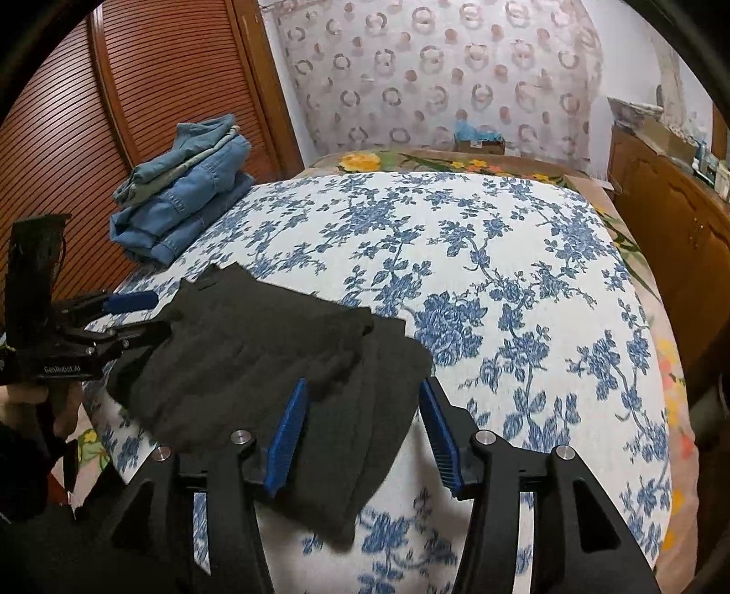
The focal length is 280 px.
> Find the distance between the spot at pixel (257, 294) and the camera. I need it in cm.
Roughly 20.6 cm from the viewpoint.
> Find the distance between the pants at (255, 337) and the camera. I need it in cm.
Roughly 18.0 cm from the viewpoint.
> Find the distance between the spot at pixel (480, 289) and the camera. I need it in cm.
Roughly 20.2 cm from the viewpoint.
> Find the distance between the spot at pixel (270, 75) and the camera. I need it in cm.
Roughly 145.4 cm from the viewpoint.
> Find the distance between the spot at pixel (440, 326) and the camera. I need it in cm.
Roughly 18.7 cm from the viewpoint.
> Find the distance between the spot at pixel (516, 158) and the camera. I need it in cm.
Roughly 111.2 cm from the viewpoint.
